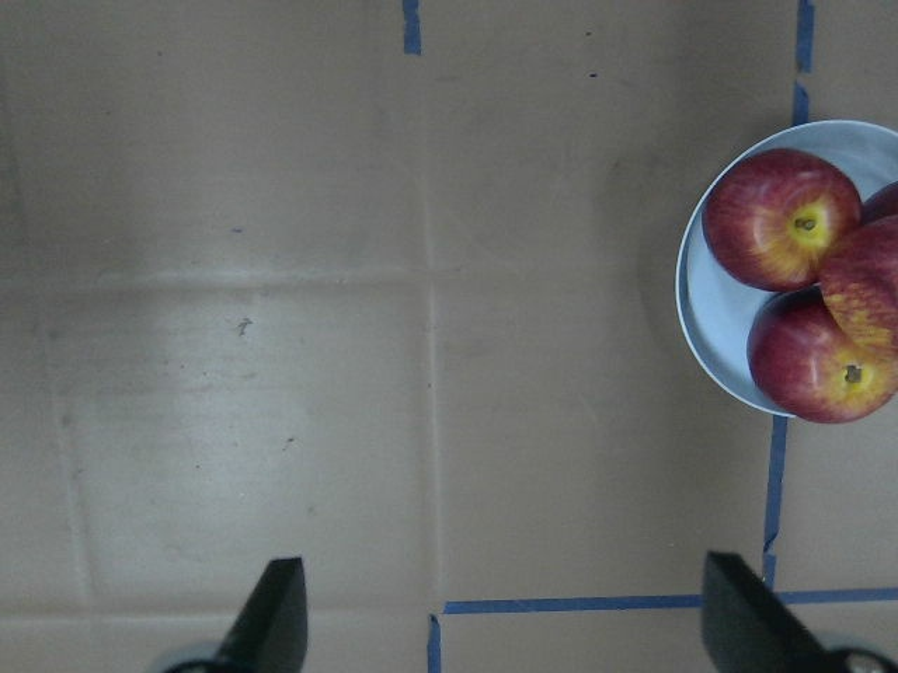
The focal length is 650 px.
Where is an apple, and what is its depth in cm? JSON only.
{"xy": [783, 204], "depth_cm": 33.6}
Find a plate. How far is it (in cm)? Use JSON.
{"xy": [719, 307], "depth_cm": 41.1}
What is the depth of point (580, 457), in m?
0.440
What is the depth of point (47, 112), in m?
0.392
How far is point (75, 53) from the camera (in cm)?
38.5
